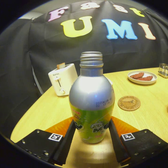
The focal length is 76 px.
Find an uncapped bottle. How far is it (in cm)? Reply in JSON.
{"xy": [91, 98], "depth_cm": 8.0}
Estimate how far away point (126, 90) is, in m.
0.340
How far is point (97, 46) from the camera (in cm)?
55.2
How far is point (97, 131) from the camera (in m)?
0.102
